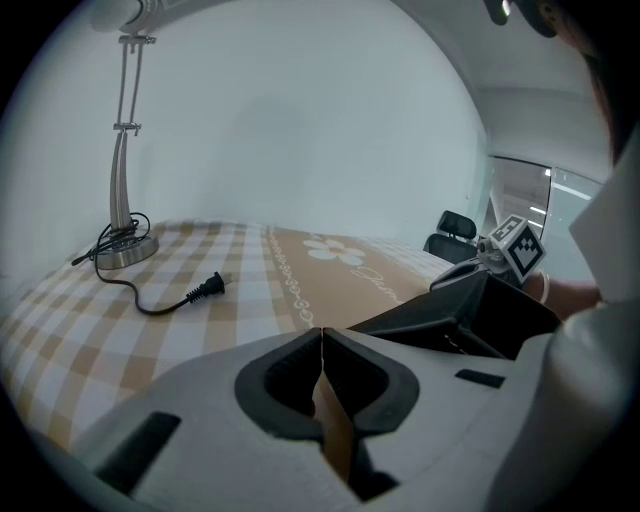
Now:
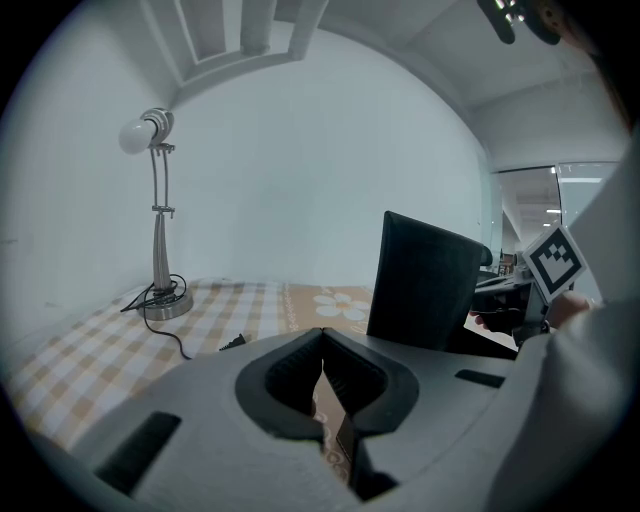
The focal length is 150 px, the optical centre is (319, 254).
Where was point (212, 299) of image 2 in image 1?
[182, 241]
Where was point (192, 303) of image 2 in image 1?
[157, 246]
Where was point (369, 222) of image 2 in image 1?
[367, 169]
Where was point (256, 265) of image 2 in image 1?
[236, 203]
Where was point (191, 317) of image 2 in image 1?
[154, 261]
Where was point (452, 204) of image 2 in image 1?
[447, 172]
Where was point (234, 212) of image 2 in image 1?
[213, 138]
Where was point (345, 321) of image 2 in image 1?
[343, 265]
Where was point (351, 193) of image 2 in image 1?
[351, 133]
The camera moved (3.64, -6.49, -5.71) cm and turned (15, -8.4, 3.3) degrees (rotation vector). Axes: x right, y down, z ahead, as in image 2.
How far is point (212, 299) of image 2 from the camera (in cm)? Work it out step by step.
In image 1: (182, 241)
Lens distortion: too large to triangulate
Depth ≈ 37.3 cm
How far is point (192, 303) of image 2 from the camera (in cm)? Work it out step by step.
In image 1: (157, 246)
Lens distortion: too large to triangulate
Depth ≈ 32.2 cm
